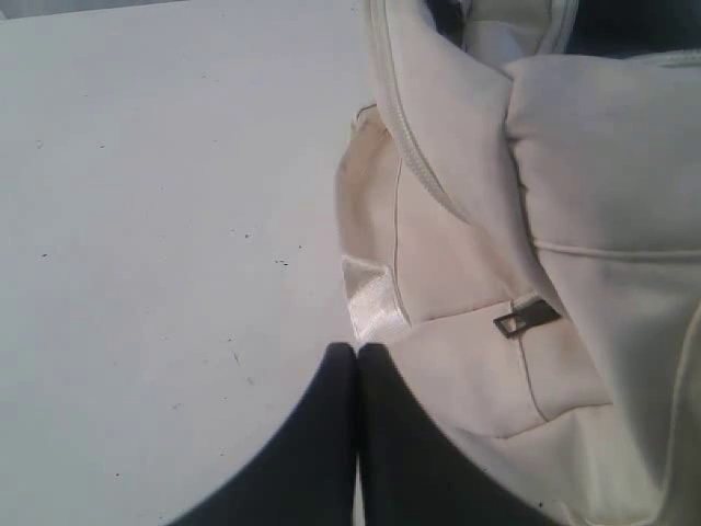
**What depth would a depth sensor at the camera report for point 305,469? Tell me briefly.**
I'd estimate 71mm.

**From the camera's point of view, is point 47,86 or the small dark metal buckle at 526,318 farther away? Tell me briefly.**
Point 47,86 is further.

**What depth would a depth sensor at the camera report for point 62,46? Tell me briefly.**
About 545mm from the camera.

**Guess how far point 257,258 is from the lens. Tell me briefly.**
305mm.

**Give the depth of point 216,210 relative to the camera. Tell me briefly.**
Roughly 339mm from the viewpoint.

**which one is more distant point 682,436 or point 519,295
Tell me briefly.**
Point 519,295 is further away.

